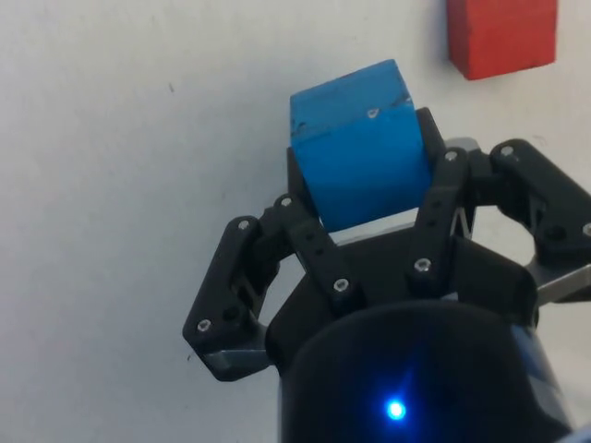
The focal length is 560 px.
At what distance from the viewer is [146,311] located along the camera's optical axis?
0.486m

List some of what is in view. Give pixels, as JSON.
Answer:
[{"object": "blue cube", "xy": [361, 142]}]

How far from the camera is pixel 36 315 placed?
19.20 inches

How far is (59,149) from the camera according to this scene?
0.404m

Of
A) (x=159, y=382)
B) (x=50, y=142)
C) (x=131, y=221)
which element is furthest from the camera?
(x=159, y=382)

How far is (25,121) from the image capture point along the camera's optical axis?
1.289 ft

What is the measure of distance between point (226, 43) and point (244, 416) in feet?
1.187

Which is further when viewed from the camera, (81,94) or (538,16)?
(81,94)

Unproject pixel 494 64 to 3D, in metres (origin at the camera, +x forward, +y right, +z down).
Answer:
(0.323, 0.112, -0.095)

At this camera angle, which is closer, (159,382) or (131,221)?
(131,221)

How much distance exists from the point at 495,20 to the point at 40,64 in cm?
28.4

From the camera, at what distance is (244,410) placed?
1.817 ft

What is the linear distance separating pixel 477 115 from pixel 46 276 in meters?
0.359

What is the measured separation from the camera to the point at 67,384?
1.750 feet

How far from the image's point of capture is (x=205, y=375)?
52.8 cm

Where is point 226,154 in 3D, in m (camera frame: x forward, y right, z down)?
(0.406, -0.051, -0.056)

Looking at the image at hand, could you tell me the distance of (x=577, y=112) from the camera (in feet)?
1.279

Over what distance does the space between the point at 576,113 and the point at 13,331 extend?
48.5cm
